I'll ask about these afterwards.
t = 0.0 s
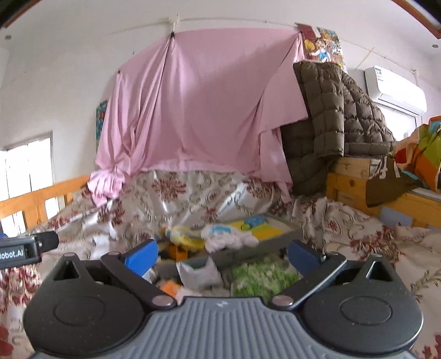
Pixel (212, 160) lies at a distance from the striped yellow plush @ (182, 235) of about 65.1 cm.
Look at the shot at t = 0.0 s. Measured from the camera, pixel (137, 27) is 106.2 cm away.
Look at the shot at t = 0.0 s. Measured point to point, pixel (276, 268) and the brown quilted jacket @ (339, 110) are 65.3 cm apart.
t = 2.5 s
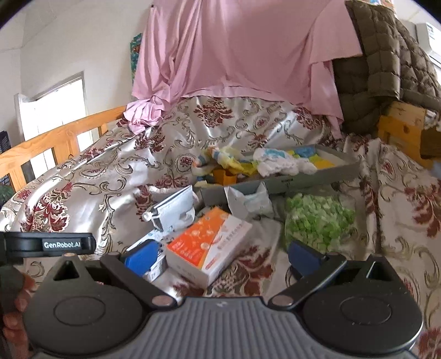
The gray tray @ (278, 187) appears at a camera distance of 39.2 cm.
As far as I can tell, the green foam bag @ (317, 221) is 30.3 cm from the camera.
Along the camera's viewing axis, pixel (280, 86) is 94.7 cm out.
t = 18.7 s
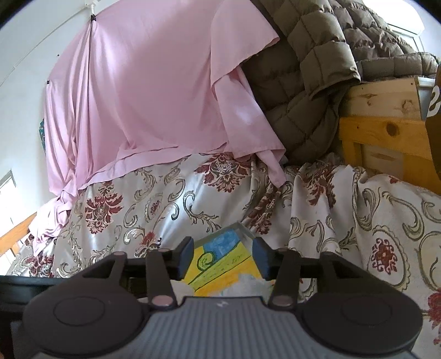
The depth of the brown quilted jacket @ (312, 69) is 33.9 cm.
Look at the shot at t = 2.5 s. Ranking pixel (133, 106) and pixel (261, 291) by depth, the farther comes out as pixel (133, 106).
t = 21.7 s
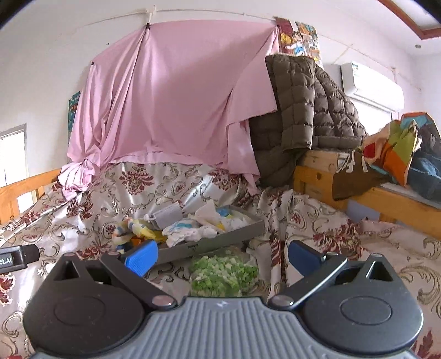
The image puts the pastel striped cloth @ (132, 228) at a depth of 43.9 cm.
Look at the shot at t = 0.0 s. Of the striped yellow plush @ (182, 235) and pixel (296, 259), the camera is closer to pixel (296, 259).
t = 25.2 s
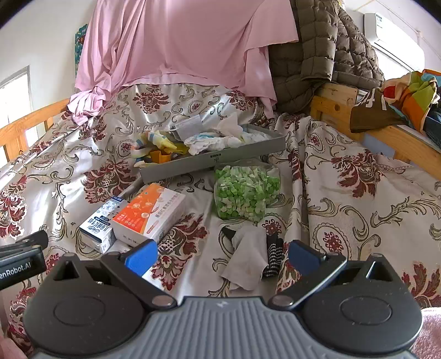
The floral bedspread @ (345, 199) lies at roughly 34.4 cm from the camera.
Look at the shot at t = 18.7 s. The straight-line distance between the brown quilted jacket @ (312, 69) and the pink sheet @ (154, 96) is 65.7 cm.
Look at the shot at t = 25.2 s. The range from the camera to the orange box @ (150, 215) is 31.9 cm.
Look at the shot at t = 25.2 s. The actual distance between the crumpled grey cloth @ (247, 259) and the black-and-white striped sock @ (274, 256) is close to 4.1 cm.
